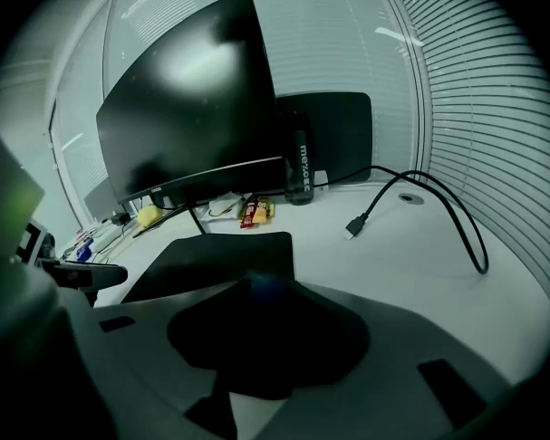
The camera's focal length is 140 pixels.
What distance is there between the point at [160, 185] and the dark bottle located at [298, 170]? Round it. Don't use digits.
=> thirty-one centimetres
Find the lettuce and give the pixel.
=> not in view
